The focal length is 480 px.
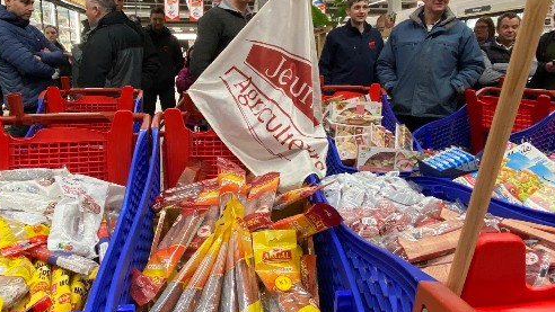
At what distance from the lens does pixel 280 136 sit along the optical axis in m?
1.96

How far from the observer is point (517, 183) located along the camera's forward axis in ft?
5.63

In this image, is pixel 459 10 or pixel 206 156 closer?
pixel 206 156

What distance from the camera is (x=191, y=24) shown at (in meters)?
15.2

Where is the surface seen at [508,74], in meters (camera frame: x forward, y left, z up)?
(0.59, -0.28, 0.10)

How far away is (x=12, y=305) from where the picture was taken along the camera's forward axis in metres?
1.23

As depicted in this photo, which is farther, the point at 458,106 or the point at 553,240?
the point at 458,106

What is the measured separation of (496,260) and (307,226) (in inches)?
30.5

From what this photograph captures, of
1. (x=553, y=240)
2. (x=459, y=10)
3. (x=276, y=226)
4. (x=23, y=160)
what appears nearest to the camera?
(x=553, y=240)

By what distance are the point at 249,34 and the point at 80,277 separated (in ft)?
3.69

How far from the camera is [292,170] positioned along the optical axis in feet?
6.26

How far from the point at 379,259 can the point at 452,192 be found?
2.43ft

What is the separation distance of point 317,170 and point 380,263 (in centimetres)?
86

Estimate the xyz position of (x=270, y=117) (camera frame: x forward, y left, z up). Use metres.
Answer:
(1.96, 0.03, 0.16)

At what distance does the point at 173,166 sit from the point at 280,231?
0.75m

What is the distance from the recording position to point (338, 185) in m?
1.76

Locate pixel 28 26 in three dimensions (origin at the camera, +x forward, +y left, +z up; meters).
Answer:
(4.01, 2.15, 1.12)

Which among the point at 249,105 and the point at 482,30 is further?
the point at 482,30

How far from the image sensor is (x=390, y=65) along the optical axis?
139 inches

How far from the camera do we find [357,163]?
2.06m

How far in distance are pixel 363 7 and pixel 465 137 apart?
5.42 feet

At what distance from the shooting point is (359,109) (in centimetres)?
250

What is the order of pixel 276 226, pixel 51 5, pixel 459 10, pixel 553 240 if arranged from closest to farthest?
1. pixel 553 240
2. pixel 276 226
3. pixel 51 5
4. pixel 459 10
